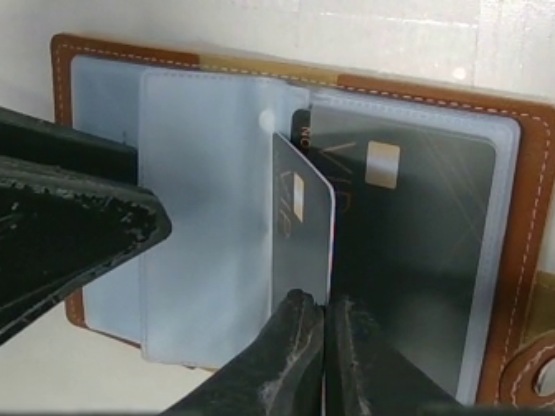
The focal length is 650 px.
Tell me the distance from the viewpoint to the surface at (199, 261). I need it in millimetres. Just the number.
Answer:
204
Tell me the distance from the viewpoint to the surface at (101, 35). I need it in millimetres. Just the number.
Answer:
204
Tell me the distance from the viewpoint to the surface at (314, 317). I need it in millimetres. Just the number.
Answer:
123
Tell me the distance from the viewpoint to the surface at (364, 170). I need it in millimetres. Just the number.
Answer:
169
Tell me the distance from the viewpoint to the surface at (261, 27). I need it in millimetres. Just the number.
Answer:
177
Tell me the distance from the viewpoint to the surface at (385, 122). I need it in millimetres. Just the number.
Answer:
163
